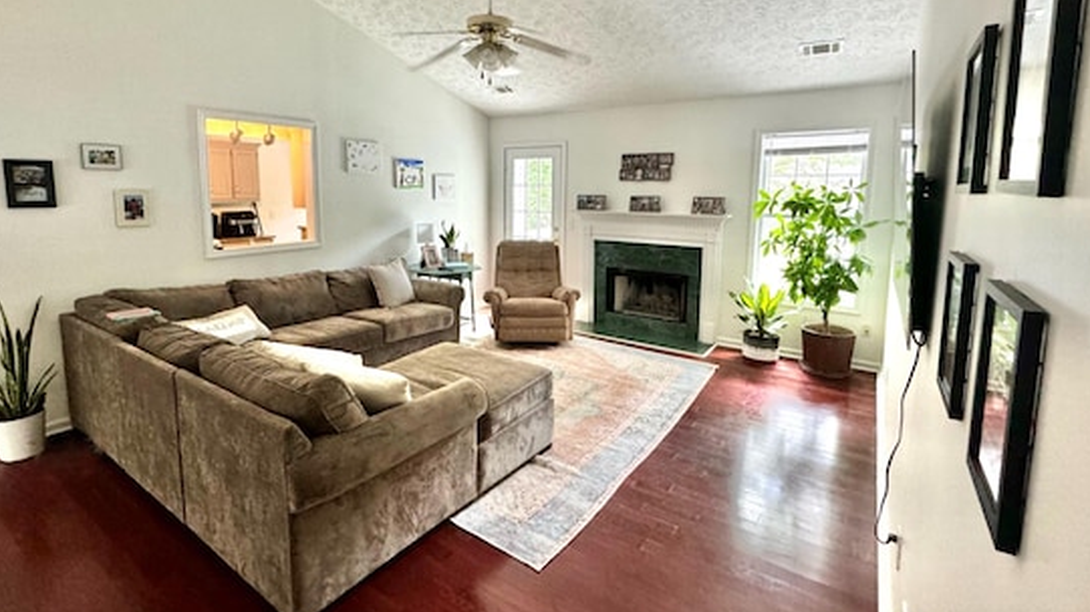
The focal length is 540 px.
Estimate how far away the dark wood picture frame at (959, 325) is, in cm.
105.9
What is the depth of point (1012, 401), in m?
0.656
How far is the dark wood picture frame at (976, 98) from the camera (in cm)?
105.4
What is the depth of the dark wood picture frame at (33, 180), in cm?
318.2
